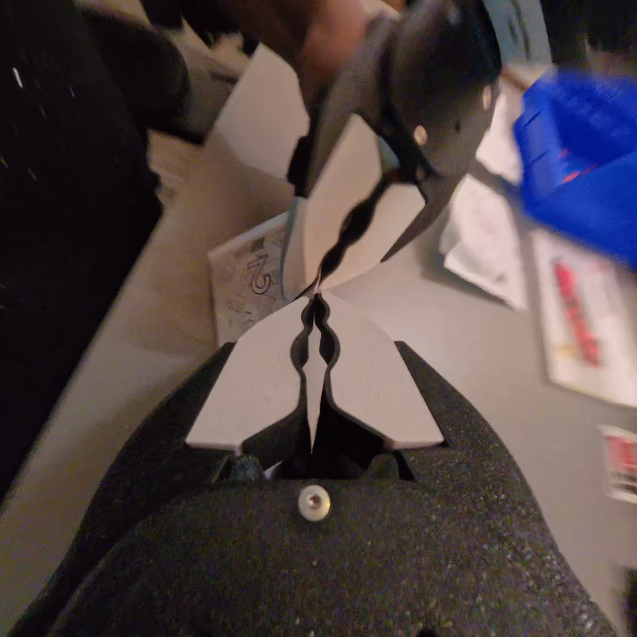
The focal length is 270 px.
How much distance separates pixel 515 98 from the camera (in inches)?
17.57

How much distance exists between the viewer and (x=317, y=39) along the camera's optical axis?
13.6cm

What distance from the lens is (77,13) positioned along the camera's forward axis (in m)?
0.140

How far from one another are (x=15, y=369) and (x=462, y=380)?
0.300 meters

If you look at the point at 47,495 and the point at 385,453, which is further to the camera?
the point at 47,495

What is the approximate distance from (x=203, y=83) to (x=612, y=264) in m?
0.581

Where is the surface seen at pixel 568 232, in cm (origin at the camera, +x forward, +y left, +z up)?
(36.5, -34.2, 11.7)

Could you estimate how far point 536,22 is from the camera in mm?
93

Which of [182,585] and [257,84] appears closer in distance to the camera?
[182,585]

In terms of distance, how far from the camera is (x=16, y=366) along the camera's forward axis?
0.432ft

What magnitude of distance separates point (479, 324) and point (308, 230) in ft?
0.729

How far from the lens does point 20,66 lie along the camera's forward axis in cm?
11.4

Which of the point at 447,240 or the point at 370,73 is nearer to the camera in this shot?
the point at 370,73

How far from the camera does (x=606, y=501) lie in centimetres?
24.5

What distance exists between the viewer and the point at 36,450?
143mm

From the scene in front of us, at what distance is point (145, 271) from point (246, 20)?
17.3 cm

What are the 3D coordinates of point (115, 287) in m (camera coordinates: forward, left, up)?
(0.177, 0.135, 0.020)

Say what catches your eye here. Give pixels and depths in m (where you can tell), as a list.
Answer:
- sheet (244,290): 0.170 m
- blue bag (582,165)
